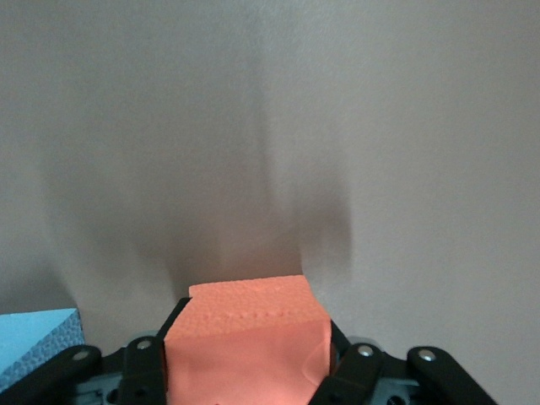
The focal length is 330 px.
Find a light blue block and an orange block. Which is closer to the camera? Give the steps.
Light blue block: pixel (32, 337), depth ≈ 14.2 cm
Orange block: pixel (248, 342), depth ≈ 11.4 cm
Depths: 11.4 < 14.2
Closer to the camera: orange block
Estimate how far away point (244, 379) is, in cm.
11.5
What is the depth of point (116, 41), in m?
0.151
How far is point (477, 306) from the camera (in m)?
0.182
